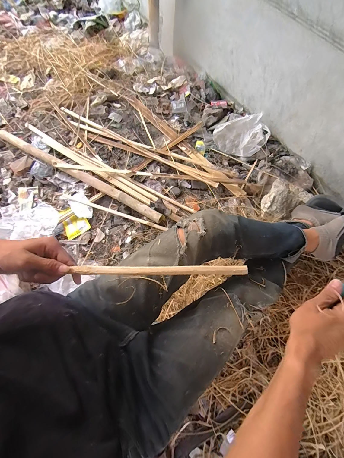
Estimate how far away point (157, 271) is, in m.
0.341
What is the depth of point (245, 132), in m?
1.020
